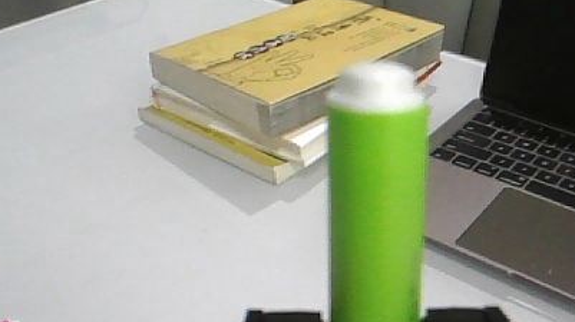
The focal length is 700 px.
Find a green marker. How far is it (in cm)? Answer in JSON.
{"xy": [377, 110], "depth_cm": 9.2}
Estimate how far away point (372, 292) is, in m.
0.101
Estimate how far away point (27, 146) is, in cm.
56.1
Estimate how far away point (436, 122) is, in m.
0.626
